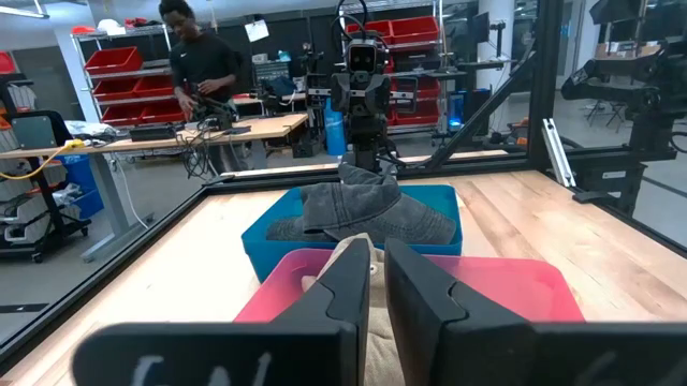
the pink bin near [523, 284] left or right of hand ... Right
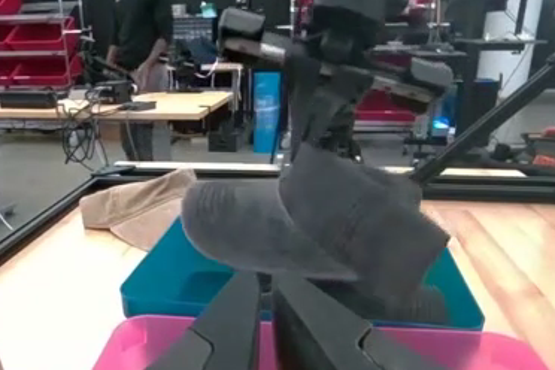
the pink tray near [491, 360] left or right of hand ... Right
